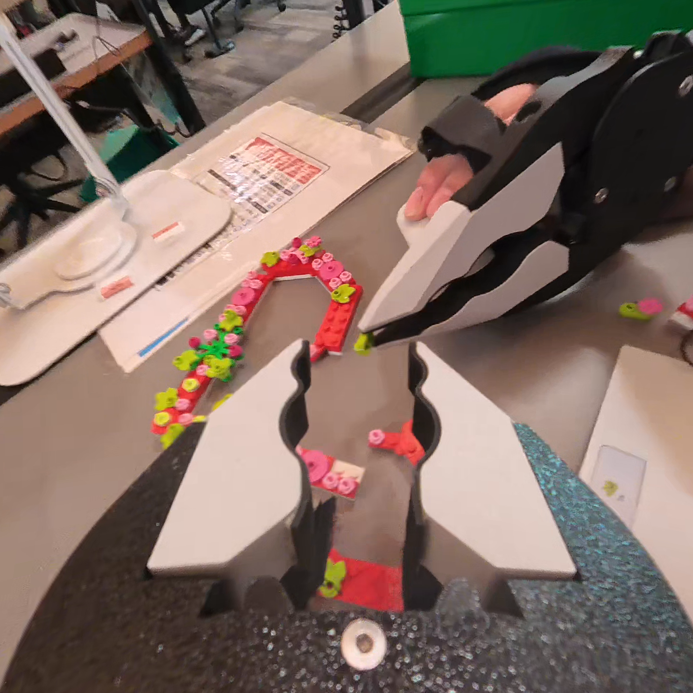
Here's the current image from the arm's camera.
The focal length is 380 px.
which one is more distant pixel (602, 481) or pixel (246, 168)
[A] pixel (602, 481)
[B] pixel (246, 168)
B
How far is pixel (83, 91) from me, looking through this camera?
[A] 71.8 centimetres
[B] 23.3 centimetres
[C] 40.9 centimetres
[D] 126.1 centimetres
D
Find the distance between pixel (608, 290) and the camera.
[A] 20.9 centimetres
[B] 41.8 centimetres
A
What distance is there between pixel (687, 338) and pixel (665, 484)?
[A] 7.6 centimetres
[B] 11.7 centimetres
A
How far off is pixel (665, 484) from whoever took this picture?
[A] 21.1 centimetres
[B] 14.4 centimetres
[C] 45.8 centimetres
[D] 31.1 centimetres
B
